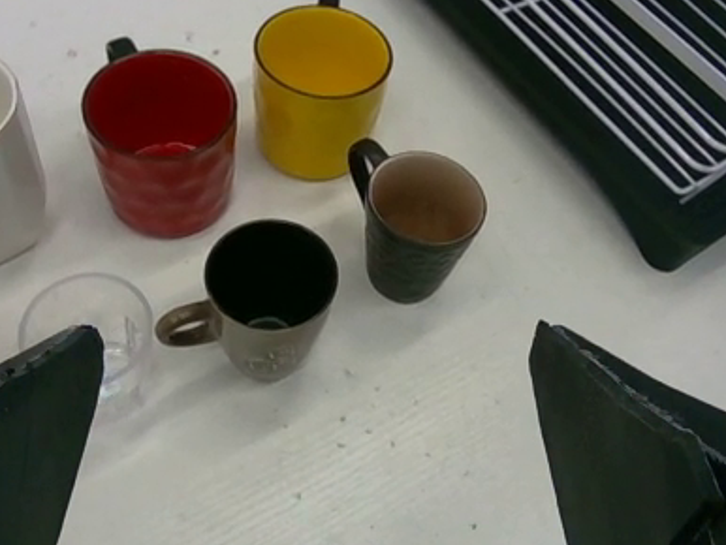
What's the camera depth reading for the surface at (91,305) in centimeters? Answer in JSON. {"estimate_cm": 43.1}
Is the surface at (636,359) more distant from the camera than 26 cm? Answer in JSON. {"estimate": true}
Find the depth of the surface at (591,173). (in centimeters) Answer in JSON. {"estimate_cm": 54.9}
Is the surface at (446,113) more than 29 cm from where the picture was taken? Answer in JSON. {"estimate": true}
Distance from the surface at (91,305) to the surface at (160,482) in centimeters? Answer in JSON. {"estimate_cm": 11.4}
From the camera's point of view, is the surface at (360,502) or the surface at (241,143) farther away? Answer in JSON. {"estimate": "surface at (241,143)"}
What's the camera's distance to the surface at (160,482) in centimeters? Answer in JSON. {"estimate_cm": 39.0}
